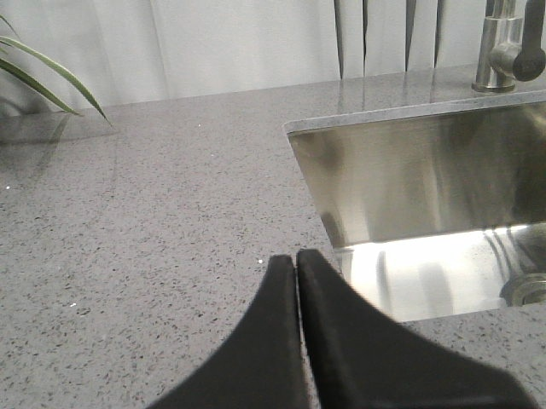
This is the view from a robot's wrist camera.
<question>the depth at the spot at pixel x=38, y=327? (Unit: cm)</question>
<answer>~24.4 centimeters</answer>
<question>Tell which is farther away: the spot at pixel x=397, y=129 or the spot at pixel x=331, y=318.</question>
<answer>the spot at pixel x=397, y=129</answer>
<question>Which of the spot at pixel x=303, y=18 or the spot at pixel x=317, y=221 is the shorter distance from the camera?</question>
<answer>the spot at pixel x=317, y=221</answer>
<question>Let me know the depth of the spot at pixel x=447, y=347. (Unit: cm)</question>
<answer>~21.1 centimeters</answer>
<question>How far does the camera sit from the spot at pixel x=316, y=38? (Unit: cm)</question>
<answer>~66.0 centimeters</answer>
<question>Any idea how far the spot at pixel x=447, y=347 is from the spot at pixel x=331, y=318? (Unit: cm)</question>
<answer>~16.3 centimeters</answer>
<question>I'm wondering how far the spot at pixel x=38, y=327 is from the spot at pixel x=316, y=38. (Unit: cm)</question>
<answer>~56.2 centimeters</answer>
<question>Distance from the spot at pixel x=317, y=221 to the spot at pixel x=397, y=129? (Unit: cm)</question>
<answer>~27.8 centimeters</answer>
